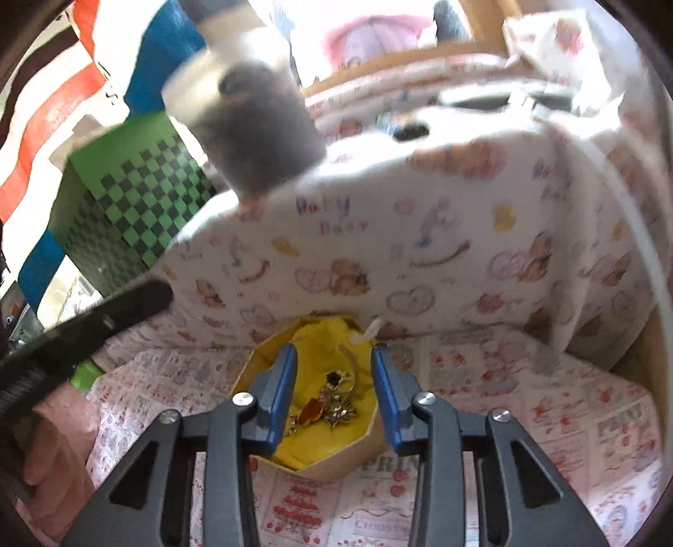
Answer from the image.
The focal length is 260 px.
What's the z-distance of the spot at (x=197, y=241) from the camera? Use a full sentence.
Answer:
The camera sees the spot at (x=197, y=241) at a depth of 17.5 cm.
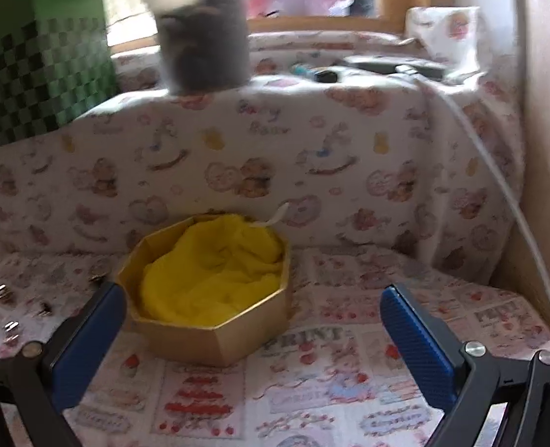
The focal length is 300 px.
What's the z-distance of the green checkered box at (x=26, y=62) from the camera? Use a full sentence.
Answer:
The camera sees the green checkered box at (x=26, y=62) at a depth of 14.3 cm.
